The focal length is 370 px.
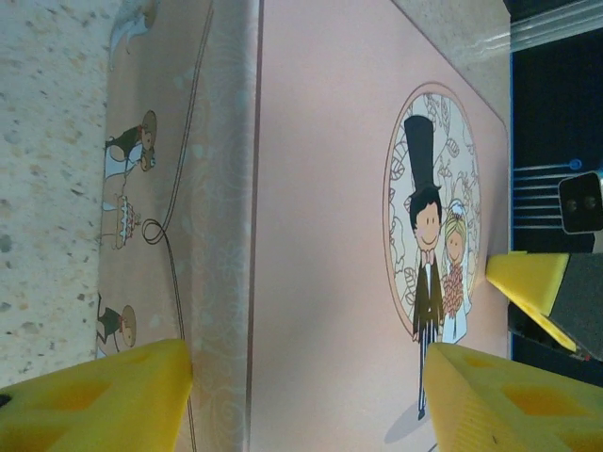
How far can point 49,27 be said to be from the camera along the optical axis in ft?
0.404

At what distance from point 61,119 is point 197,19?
6.9 cm

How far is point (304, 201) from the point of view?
3.66 inches

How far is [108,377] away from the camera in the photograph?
71 millimetres

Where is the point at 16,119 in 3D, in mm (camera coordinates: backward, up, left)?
(-116, 34, 91)

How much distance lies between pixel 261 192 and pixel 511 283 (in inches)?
7.11

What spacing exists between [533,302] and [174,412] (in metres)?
0.191

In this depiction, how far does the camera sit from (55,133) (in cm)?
12.5

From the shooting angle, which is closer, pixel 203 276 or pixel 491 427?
pixel 491 427

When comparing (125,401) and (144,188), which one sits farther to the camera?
(144,188)

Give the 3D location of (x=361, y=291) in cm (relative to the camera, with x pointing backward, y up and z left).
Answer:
(-11.3, -2.0, -1.8)

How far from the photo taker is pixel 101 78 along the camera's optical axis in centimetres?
13.6

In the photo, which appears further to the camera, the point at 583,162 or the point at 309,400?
the point at 583,162

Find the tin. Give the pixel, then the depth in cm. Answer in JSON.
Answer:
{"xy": [320, 188], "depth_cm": 9.8}

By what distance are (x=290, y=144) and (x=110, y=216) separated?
7.6cm

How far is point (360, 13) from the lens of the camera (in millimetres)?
110

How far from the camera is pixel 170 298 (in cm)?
9.6

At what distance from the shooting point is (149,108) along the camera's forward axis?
10.7 cm
